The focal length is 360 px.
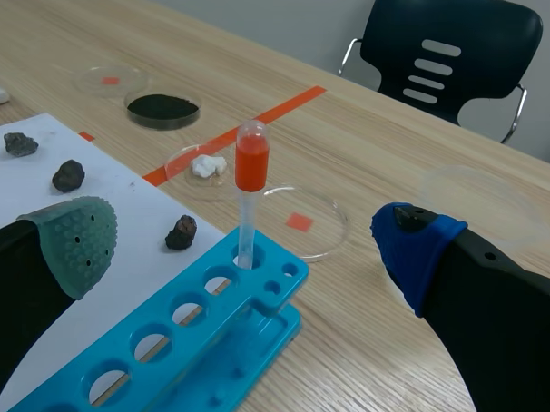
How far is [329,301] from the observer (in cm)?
27.0

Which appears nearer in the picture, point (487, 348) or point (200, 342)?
point (487, 348)

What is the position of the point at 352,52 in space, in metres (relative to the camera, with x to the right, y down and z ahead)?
(0.247, -0.489, 1.119)

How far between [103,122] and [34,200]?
0.432 feet

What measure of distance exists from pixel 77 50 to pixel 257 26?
75.0 cm

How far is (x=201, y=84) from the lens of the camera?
1.633 feet

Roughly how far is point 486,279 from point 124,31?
0.682m

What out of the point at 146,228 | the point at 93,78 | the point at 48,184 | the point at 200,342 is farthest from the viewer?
the point at 93,78

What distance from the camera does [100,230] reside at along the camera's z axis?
0.352 ft

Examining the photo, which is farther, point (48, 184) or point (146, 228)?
point (48, 184)

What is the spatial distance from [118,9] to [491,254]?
791 millimetres

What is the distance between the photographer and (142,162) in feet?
1.172

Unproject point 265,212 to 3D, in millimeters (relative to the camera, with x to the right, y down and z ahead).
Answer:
(-9, 6, 328)

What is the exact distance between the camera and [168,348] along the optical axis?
157mm

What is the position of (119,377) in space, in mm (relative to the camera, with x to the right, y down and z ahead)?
(-93, 102, 210)

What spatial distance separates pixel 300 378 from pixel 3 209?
269 millimetres

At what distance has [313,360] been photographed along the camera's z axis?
23.4 centimetres

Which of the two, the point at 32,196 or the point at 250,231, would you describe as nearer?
the point at 250,231

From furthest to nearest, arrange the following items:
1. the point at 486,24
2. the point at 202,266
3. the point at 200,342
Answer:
the point at 486,24 > the point at 202,266 > the point at 200,342

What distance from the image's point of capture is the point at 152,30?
2.042 feet

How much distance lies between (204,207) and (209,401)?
6.69 inches

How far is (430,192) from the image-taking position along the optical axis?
1.278 feet

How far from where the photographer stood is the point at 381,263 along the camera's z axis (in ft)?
0.997
